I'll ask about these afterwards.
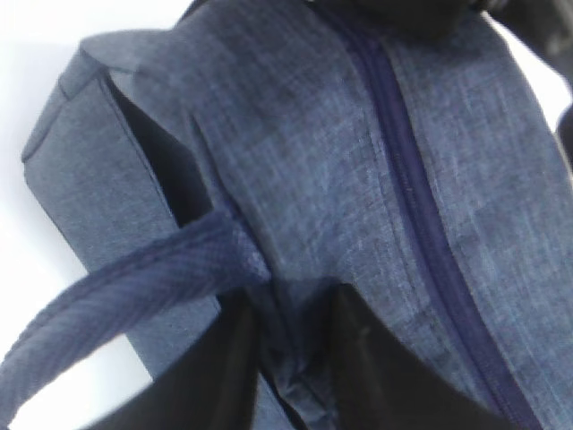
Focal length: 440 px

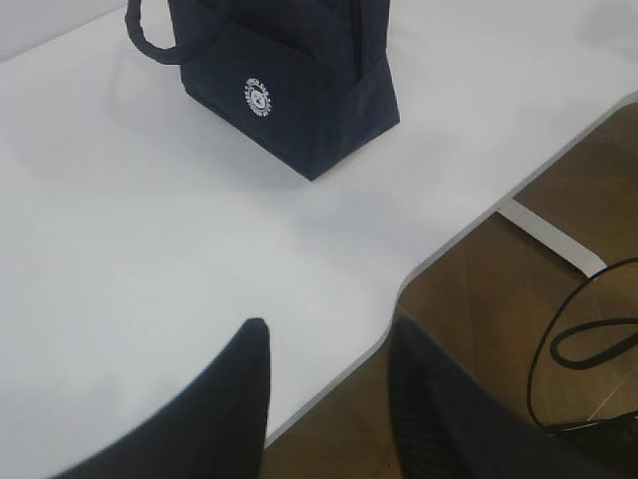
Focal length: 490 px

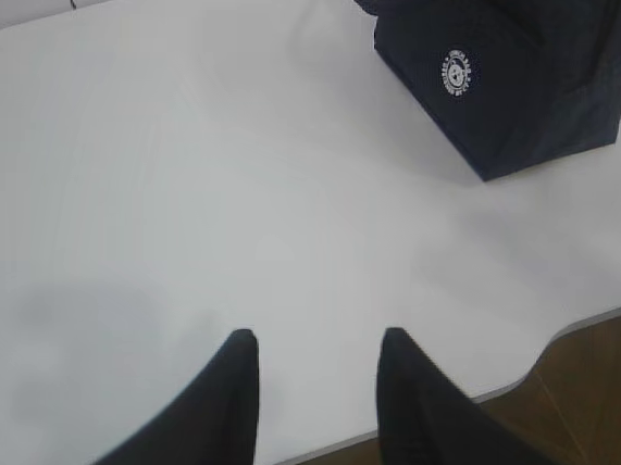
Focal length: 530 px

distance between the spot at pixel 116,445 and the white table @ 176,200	201 mm
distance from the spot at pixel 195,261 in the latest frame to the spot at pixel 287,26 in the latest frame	306 mm
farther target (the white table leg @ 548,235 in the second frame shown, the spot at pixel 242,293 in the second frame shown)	the white table leg @ 548,235 in the second frame shown
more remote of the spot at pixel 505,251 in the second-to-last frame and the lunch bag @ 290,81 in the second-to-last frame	the spot at pixel 505,251 in the second-to-last frame
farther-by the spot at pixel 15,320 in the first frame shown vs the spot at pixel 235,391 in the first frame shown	142 mm
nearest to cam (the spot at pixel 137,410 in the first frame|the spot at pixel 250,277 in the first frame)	the spot at pixel 137,410 in the first frame
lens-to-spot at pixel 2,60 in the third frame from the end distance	214 mm
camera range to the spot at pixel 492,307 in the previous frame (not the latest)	1099 mm
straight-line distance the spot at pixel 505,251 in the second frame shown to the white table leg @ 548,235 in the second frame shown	107 mm
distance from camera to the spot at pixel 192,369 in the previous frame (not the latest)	365 mm
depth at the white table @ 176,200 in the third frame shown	461 mm
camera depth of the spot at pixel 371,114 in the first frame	120 mm
